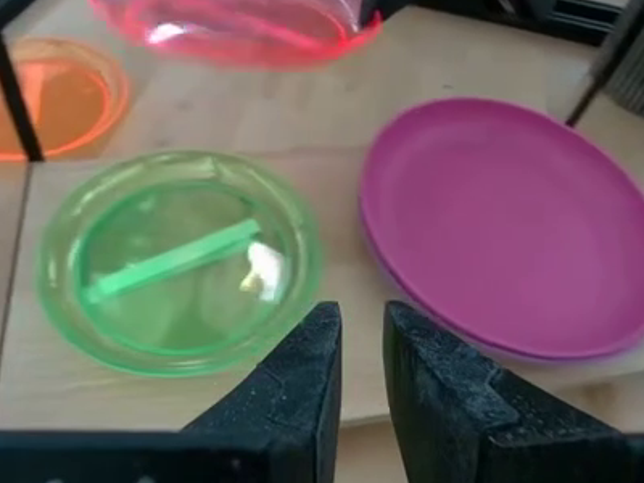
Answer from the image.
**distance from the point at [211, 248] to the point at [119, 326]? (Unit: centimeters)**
Somewhere around 7.1 centimeters.

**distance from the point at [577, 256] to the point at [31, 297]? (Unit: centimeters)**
Somewhere around 32.5 centimeters.

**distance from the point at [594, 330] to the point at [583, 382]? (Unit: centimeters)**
Somewhere around 3.6 centimeters.

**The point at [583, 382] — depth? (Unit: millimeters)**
It's roughly 299 millimeters from the lens.

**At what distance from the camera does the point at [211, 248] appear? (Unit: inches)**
12.7 inches from the camera.

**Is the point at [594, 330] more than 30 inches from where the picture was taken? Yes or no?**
No.

